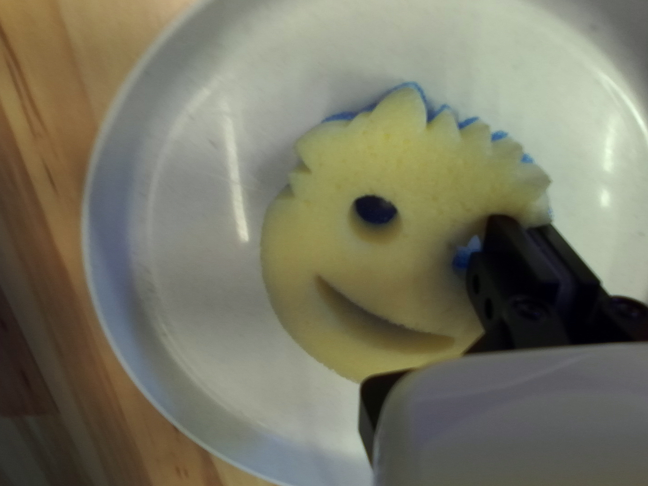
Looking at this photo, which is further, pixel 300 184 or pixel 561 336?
pixel 300 184

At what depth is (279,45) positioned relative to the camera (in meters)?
0.174

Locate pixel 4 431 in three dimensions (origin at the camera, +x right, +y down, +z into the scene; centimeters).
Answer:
(-17.7, 10.5, 26.5)

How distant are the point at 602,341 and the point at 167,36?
149 millimetres

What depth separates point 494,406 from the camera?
2.79 inches

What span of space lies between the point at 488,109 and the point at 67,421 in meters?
0.261

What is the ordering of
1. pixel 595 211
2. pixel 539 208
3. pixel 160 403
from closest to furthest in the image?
pixel 539 208 → pixel 595 211 → pixel 160 403

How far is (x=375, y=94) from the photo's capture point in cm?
17.9

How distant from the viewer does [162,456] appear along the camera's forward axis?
0.268 meters

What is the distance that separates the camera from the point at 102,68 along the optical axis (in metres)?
0.182

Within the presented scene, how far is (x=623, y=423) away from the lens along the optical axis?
6.7cm

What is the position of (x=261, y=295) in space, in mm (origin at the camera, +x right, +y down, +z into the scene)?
(-28, 24, 217)

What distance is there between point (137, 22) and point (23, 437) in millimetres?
232

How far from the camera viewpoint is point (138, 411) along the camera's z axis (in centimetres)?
25.4

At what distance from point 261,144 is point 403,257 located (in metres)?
0.072

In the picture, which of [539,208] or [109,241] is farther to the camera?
[109,241]

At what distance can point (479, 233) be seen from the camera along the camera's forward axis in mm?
153

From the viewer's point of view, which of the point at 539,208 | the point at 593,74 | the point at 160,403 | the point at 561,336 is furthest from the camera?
the point at 160,403

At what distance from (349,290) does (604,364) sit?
0.100m

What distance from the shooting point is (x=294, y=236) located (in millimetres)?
167

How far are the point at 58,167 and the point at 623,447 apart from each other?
21.0 cm

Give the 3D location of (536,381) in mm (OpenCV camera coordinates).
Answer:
(33, 21, 74)

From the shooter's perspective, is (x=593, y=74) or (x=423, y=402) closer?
(x=423, y=402)
